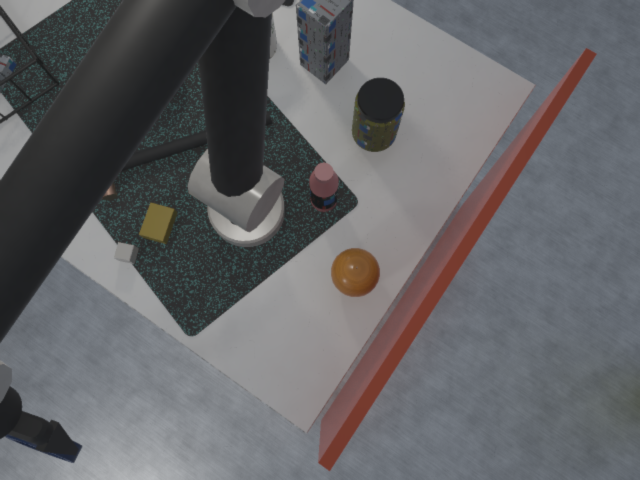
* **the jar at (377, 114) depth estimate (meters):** 0.955
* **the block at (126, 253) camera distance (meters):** 1.010
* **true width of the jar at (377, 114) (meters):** 0.080
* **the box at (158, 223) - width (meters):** 0.050
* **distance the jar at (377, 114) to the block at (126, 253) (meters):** 0.487
